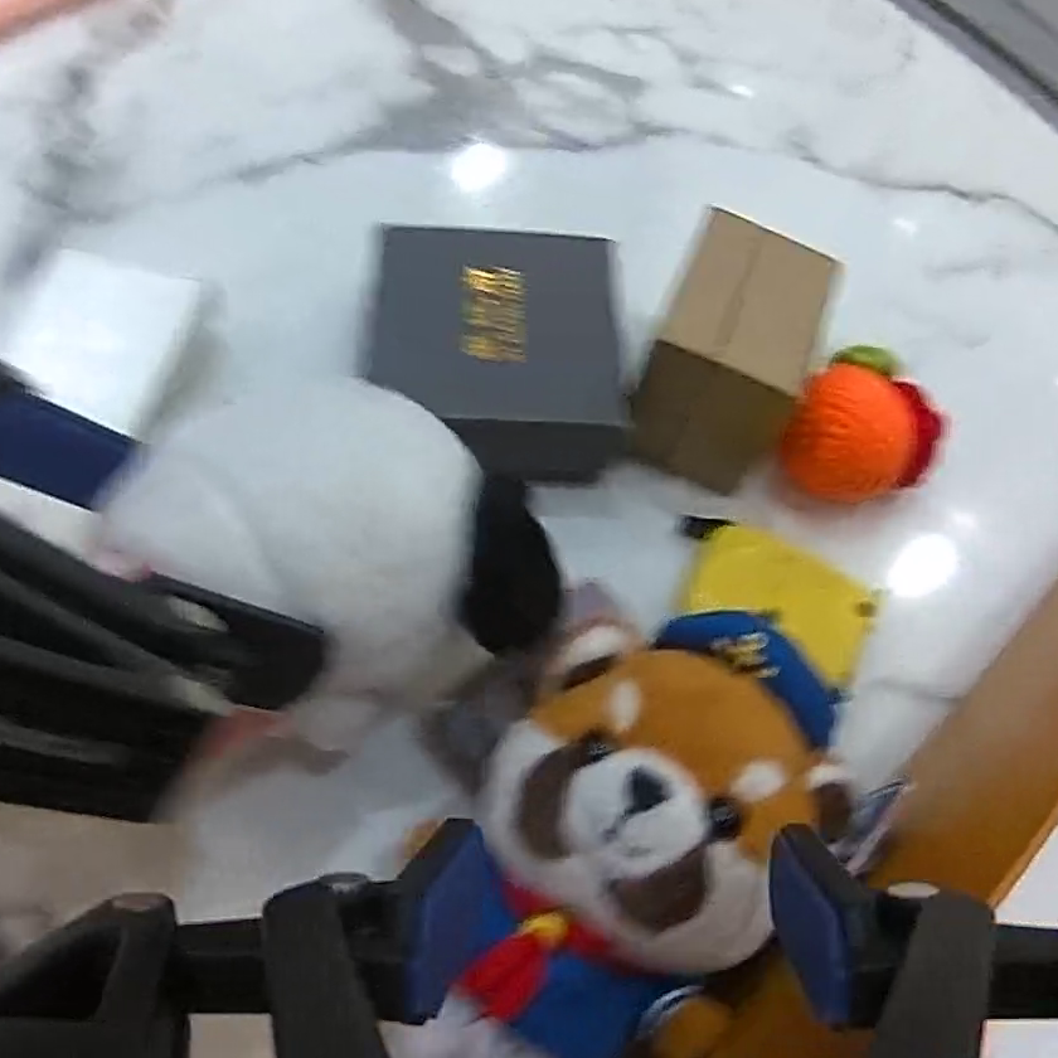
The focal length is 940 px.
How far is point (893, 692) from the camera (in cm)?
26.7
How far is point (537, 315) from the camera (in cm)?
23.5
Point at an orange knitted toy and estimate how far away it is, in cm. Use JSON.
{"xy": [859, 438], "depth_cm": 25.2}
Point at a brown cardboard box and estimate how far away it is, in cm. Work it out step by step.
Location: (726, 370)
Opposite edges: (663, 327), (802, 384)
Size in pixels = √((802 − 663)² + (384 − 327)²) = 150 px
Actual size ≈ 3.6 cm
Distance = focal length × actual size / size in pixels = 940 × 3.6 / 150 = 22.6 cm
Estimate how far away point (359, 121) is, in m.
0.30
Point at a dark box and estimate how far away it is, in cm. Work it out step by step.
Location: (495, 330)
Opposite edges: (368, 347), (619, 362)
Size in pixels = √((619 − 368)² + (362 − 347)²) = 251 px
Actual size ≈ 6.4 cm
Distance = focal length × actual size / size in pixels = 940 × 6.4 / 251 = 24.0 cm
